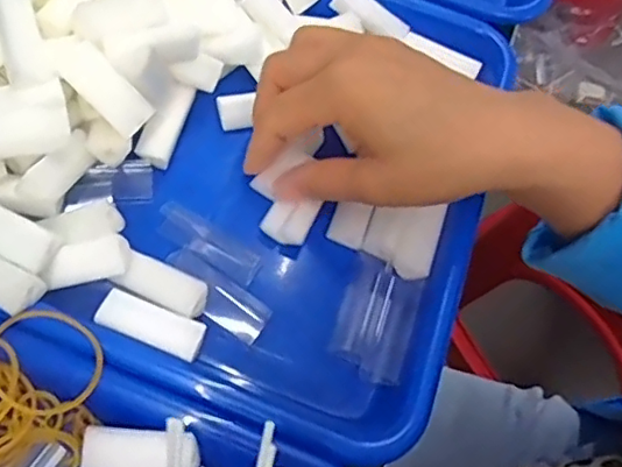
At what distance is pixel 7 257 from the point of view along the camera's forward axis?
0.265 metres

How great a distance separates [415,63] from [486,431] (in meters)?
0.280

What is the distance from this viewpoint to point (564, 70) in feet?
3.860

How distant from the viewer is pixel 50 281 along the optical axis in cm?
27.9

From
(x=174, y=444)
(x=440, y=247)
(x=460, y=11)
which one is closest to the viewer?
(x=174, y=444)

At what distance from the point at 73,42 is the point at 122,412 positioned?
163mm

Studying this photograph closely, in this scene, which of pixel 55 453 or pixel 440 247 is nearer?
pixel 55 453

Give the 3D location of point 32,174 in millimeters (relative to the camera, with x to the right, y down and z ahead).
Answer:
(-121, -26, 275)

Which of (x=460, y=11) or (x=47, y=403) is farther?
(x=460, y=11)

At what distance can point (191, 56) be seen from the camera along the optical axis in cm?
31.5

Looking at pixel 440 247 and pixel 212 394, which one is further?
pixel 440 247

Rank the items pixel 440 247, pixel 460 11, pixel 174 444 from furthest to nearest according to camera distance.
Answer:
pixel 460 11, pixel 440 247, pixel 174 444

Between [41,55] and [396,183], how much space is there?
166 mm

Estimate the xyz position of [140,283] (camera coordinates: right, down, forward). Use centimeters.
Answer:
(-7.7, 2.3, 29.1)

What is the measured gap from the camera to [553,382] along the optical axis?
0.927 m

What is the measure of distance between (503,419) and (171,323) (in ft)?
0.931

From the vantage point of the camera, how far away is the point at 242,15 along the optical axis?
34.5cm

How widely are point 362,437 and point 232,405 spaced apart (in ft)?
0.182

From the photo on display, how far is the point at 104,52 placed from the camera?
0.289m

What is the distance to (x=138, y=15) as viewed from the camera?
30.9 centimetres

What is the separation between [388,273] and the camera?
32.3 centimetres

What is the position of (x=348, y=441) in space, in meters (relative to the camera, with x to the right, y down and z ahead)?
(0.015, 0.085, 0.276)

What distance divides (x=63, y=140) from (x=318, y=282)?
0.137 m
